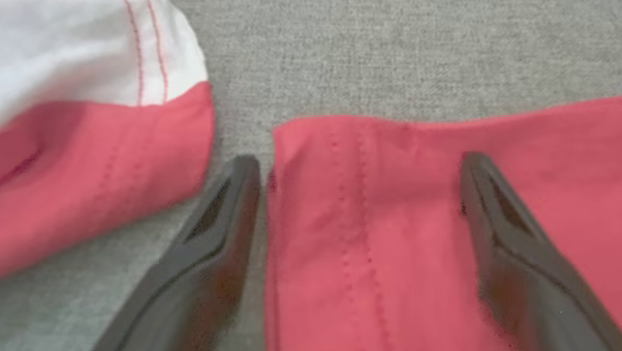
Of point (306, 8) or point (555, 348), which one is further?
point (306, 8)

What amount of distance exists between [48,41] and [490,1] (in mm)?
112

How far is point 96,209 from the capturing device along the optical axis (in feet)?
0.315

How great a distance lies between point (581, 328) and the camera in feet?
0.219

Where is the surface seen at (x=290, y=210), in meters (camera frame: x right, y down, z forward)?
(-0.004, 0.007, 0.099)

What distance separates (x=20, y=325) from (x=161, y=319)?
1.41 inches

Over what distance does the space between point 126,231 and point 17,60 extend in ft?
0.137

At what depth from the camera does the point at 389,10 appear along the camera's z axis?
0.450ft

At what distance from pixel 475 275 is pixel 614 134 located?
0.046 metres

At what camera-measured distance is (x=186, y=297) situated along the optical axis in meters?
0.077

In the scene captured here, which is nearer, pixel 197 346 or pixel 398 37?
pixel 197 346

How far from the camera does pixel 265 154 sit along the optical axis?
11.0cm

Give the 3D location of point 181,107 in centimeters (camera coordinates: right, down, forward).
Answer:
(-2.7, -1.5, 11.0)

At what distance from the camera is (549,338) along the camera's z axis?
0.069 metres

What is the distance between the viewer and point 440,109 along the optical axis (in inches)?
4.49

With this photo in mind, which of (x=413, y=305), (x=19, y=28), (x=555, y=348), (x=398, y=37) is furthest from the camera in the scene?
(x=398, y=37)

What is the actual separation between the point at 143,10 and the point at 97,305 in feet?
0.225

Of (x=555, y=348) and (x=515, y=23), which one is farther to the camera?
(x=515, y=23)

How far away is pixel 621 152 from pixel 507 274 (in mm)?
46

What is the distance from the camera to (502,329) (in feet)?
0.281

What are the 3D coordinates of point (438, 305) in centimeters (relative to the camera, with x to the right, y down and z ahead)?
(2.2, 2.3, 8.8)

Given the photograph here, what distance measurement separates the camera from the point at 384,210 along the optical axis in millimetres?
99

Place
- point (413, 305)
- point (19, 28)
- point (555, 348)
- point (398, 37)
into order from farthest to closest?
1. point (398, 37)
2. point (19, 28)
3. point (413, 305)
4. point (555, 348)
